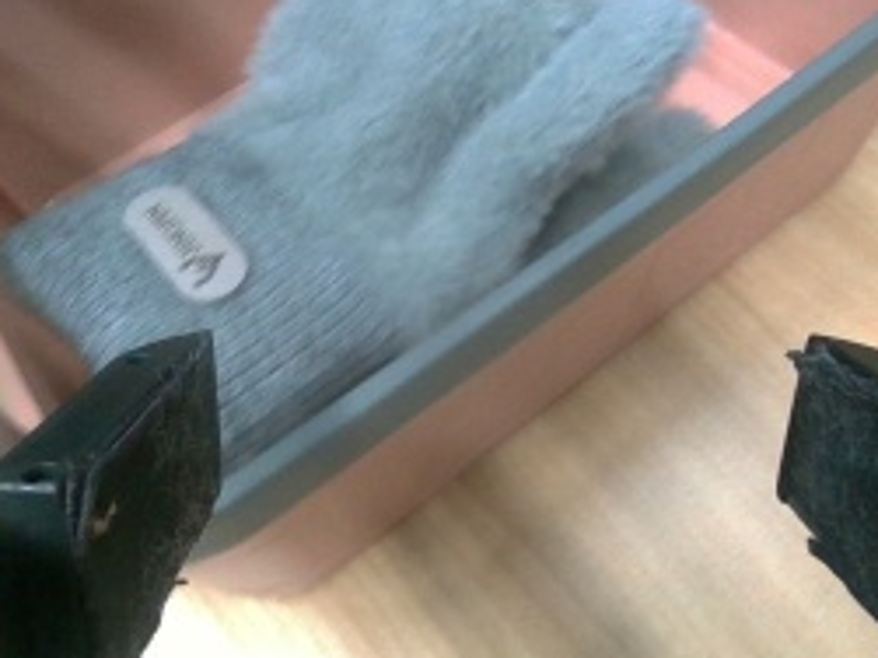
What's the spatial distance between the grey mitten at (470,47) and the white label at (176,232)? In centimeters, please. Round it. My estimate is 8 centimeters.
